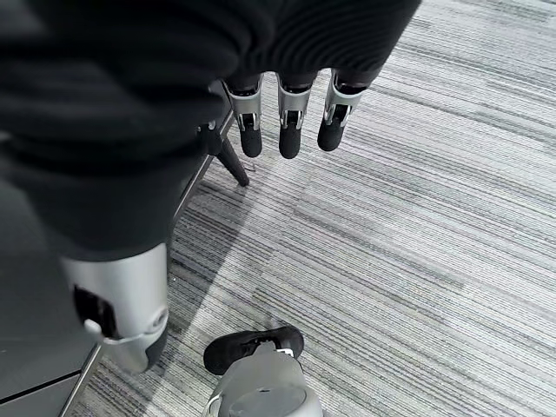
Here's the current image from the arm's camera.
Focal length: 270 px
1. How far into the scene is the point at (407,228), counting from the camera (cm)?
55.0 cm
2. Taking 20 cm as the threshold, is the point at (382,384) beyond it from the camera? Write 1 for yes and 0 for no.
1
3. Do you think the point at (506,76) or the point at (89,51) is closer to the camera?
the point at (89,51)
4. For the point at (223,178) and the point at (196,133), which is farther from the camera?
the point at (223,178)
5. Check whether the distance from the camera to the point at (482,195) exceeds 40 cm. Write 1 for yes and 0 for no.
1
